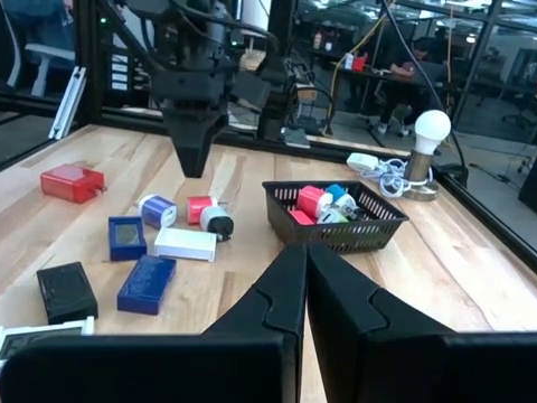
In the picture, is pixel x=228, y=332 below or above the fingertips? below
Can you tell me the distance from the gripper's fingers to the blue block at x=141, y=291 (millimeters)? 241 millimeters
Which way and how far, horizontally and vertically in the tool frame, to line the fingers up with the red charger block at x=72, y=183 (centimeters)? left: 26.1 centimeters; down: 7.6 centimeters
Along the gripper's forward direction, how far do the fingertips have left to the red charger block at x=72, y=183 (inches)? 12.7 inches
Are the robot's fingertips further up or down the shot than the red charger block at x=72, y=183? down
